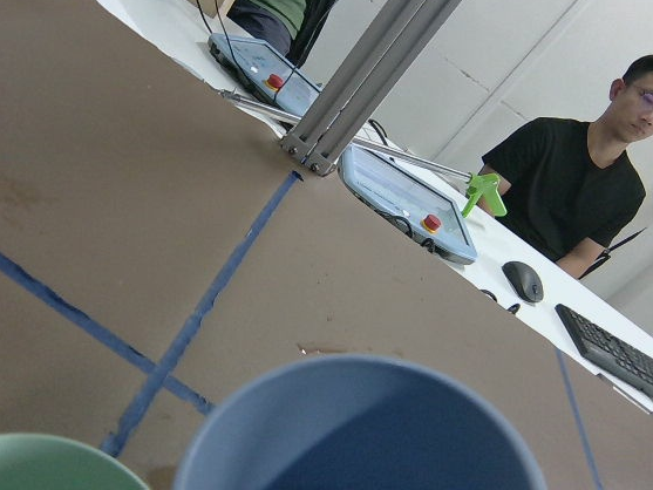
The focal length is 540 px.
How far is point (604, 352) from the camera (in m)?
1.032
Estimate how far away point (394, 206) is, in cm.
93.1
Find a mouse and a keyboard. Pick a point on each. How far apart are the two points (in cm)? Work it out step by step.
Mouse: at (523, 278), depth ≈ 106.9 cm
Keyboard: at (598, 346), depth ≈ 104.5 cm
Offset across the image ≈ 18.7 cm
Depth offset = 106.9 - 104.5 = 2.4 cm
Distance = √(offset across the image² + depth offset²) = √(18.7² + 2.4²) = 18.9 cm
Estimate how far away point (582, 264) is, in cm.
171.3
